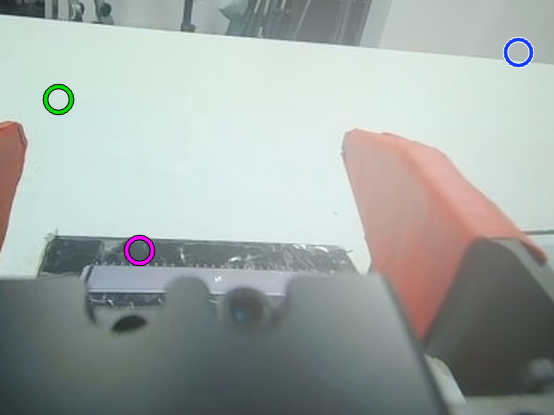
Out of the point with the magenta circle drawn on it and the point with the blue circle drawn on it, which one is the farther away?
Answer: point with the blue circle drawn on it
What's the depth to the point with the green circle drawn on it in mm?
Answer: 312
